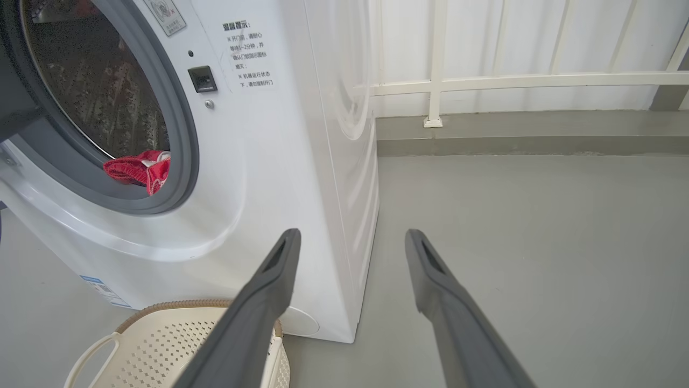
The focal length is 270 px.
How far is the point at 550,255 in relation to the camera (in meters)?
0.535

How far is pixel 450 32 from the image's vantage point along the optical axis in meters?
0.836

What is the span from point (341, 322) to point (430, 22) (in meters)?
0.883

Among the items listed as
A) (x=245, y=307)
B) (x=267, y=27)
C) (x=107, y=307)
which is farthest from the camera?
(x=107, y=307)

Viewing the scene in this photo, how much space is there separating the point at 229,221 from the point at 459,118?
0.927m

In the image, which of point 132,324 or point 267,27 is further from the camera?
point 132,324

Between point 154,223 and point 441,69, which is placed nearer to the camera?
point 154,223

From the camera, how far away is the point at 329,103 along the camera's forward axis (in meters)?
0.264

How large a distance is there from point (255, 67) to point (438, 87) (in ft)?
2.698

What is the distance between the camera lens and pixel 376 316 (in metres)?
0.487

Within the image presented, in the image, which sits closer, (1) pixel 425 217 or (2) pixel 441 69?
(1) pixel 425 217

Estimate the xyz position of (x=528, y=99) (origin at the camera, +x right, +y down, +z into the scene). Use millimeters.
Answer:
(661, -328, 923)

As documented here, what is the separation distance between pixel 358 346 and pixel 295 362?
110 mm

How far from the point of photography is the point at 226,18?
180 millimetres

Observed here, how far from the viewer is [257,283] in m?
0.074

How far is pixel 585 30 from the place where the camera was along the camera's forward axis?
0.772 m

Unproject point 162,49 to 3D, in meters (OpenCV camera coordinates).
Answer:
(-0.156, -0.122, 0.222)

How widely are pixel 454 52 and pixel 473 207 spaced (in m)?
0.541

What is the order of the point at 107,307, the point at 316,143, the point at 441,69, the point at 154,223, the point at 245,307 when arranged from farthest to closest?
the point at 441,69 → the point at 107,307 → the point at 154,223 → the point at 316,143 → the point at 245,307

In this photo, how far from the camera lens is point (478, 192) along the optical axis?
73.0 cm

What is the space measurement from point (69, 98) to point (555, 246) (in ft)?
3.094

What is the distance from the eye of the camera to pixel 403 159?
3.062 feet

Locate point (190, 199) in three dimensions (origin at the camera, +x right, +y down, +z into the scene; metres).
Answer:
(-0.192, 0.010, 0.329)
